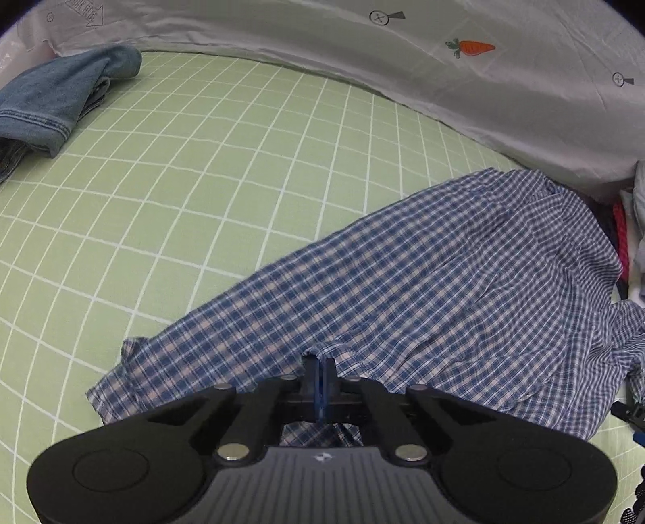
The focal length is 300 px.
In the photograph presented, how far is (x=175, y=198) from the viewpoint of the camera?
0.741ft

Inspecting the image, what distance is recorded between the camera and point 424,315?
22.5 centimetres

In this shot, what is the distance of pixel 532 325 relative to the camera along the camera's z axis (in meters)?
0.262

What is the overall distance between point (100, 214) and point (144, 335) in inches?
4.83

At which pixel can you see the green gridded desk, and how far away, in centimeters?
(202, 181), 23.9 centimeters

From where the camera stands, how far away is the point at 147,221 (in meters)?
0.211

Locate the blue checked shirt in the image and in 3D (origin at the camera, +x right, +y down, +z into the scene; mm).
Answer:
(423, 294), at (80, 3, 231)

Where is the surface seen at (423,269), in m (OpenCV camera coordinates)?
(0.083, -0.018, 0.239)

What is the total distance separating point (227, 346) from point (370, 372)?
9.2cm

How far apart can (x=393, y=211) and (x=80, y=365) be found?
278 millimetres

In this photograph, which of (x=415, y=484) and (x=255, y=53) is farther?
(x=255, y=53)

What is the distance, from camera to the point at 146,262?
197mm

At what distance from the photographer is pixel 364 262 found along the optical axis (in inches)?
8.67

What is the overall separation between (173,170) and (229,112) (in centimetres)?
11.4

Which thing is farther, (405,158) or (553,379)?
(405,158)

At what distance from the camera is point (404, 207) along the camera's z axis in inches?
10.26

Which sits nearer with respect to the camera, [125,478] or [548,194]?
[125,478]

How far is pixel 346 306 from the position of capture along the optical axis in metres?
0.204

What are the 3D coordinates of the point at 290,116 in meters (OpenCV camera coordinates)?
(-0.038, -0.205, 0.310)
